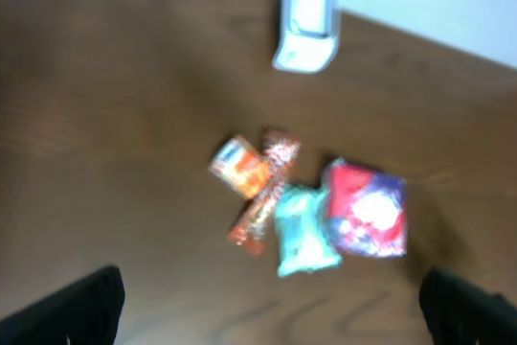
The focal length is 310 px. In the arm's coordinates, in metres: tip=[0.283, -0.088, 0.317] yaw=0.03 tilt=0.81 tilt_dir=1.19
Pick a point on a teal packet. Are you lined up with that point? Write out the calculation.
Teal packet: pixel (308, 253)
Spot straight below the gripper: (166, 264)
Offset right in the picture ≈ 0.181 m
Offset up in the picture ≈ 0.017 m
Picture right, in the arm's axes = (cos(yaw), sin(yaw)) = (cos(0.03), sin(0.03)) = (1.000, 0.030)
Picture up, in the arm's axes = (-sin(yaw), cos(yaw)) = (-0.030, 1.000)
Move = offset right · picture right + offset up · picture up = 0.181 · (1.000, 0.030) + 0.017 · (-0.030, 1.000) = (0.180, 0.022) m
New position = tip + move = (0.283, -0.088) + (0.180, 0.022) = (0.463, -0.066) m
Length of the move = √(0.180² + 0.022²) = 0.181 m
Lined up (within 0.02 m)? 0.181 ≥ 0.02, so no
